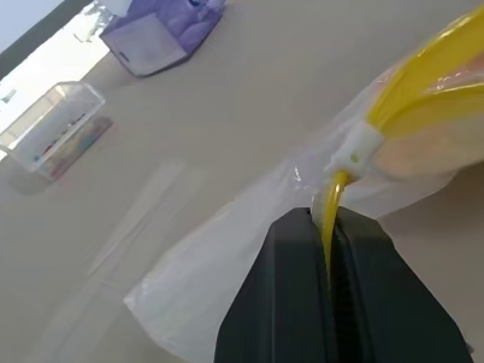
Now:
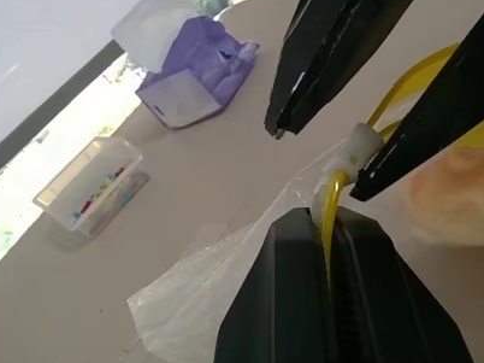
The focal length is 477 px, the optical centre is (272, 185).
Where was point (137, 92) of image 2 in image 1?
[102, 36]
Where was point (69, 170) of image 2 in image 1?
[31, 114]
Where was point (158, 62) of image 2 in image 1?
[123, 5]
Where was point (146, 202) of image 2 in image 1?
[108, 145]
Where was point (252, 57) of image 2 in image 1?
[220, 7]
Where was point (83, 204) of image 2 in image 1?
[45, 148]
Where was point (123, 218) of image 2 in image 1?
[85, 162]
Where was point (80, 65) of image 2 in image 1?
[45, 13]
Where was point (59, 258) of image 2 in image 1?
[19, 201]
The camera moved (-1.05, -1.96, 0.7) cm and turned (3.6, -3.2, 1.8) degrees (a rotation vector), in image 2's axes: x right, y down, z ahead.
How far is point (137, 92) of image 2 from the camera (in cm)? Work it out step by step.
Match in image 1: (102, 36)
Lens distortion: small
Without the rotation = (102, 36) rotated by (-3.6, 3.2, -1.8) degrees = (130, 75)
Disparity in y = 75 - 92 = -17 px
Pixels from centre = 75 - 185 = -110 px
Depth = (focal length * move down - pixels from centre * move ahead) / disparity = (477 * (-1.96) - (-110) * 0.7) / (-17) = (-934.92 - (-77)) / (-17) = -857.92 / (-17) = 50.5 cm
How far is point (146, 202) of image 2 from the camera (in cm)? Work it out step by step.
Match in image 1: (108, 145)
Lens distortion: small
Without the rotation = (108, 145) rotated by (-3.6, 3.2, -1.8) degrees = (137, 180)
Disparity in y = 180 - 202 = -22 px
Pixels from centre = 180 - 185 = -5 px
Depth = (focal length * move down - pixels from centre * move ahead) / disparity = (477 * (-1.96) - (-5) * 0.7) / (-22) = (-934.92 - (-3.5)) / (-22) = -931.42 / (-22) = 42.3 cm
